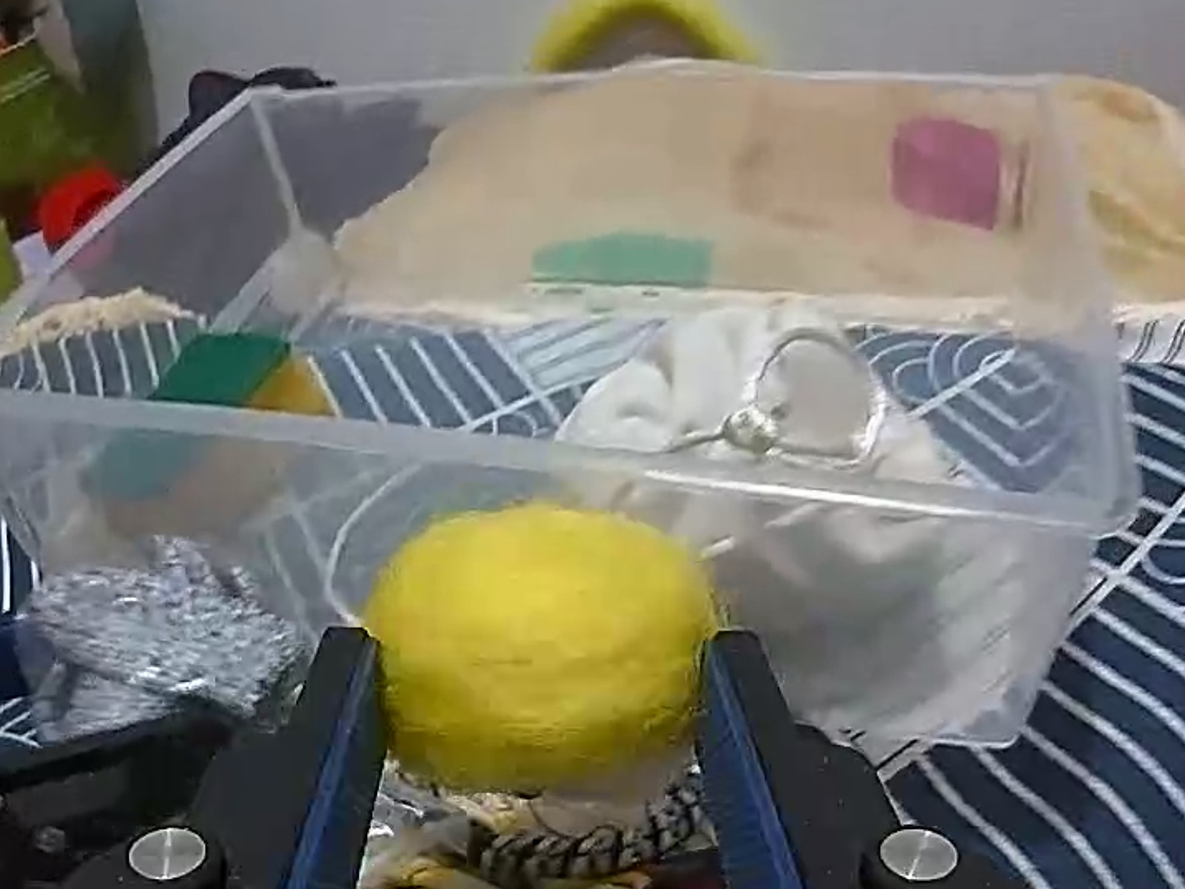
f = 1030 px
Comparing the yellow felt ball seen at (545, 643) with the gray cloth seen at (164, 626), the object at greater depth is the gray cloth.
Seen from the camera, the white cloth seen at (727, 394) lies at a depth of 198mm.
The yellow felt ball seen at (545, 643) is roughly 38mm across.
